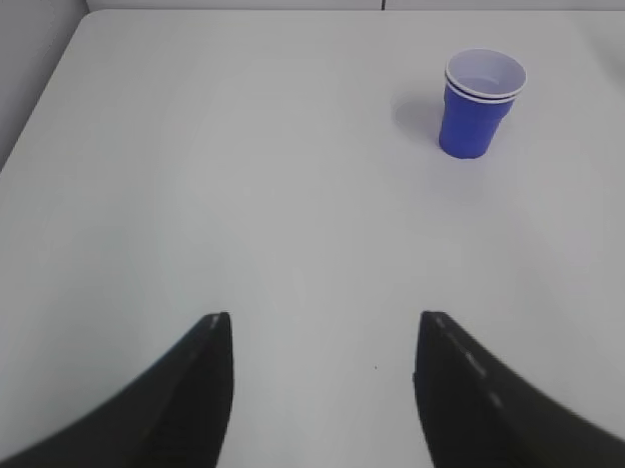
Input: Report the depth value at the spot at <271, 62>. Answer in a sentence.
Output: Measured from the camera, the spot at <271, 62> is 58.4cm away.
Input: Which is farther out, the spot at <505, 96> or the spot at <617, 108>? Answer in a sentence.
Output: Of the spot at <505, 96> and the spot at <617, 108>, the more remote from the camera is the spot at <617, 108>.
Input: The spot at <485, 280> to the spot at <227, 99>, how far? Answer in a sentence.
Output: distance from the spot at <485, 280> to the spot at <227, 99> is roughly 33.1cm
Input: Between the spot at <271, 62> and the spot at <505, 96>, how far is it? Answer in a sentence.
Output: Going straight from the spot at <505, 96> to the spot at <271, 62> covers 28.4cm.
